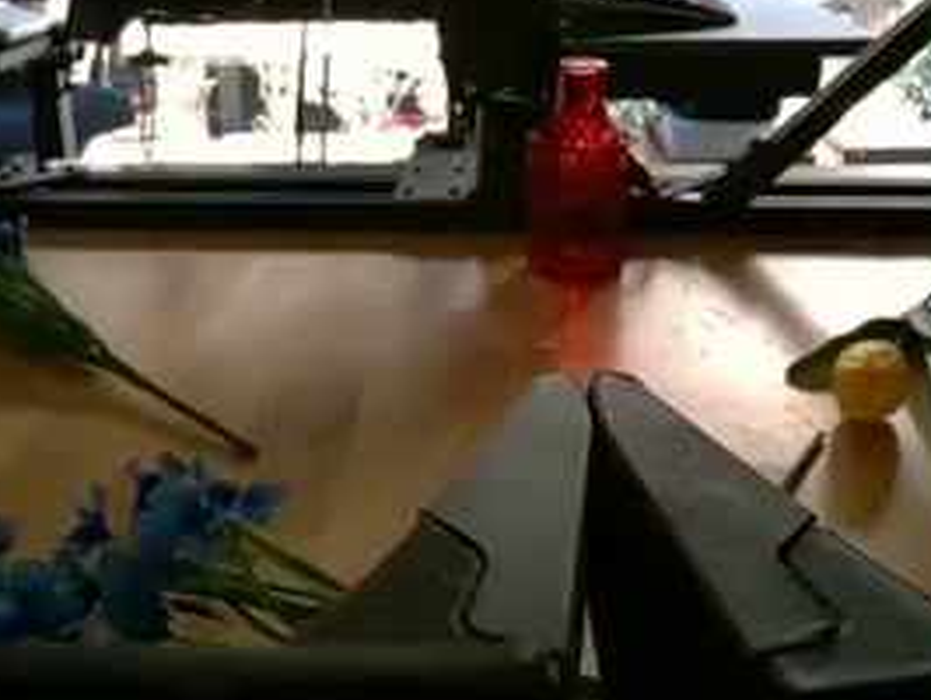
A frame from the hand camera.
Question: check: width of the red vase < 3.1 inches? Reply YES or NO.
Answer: YES

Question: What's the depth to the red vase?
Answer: Depth: 26.7 inches.

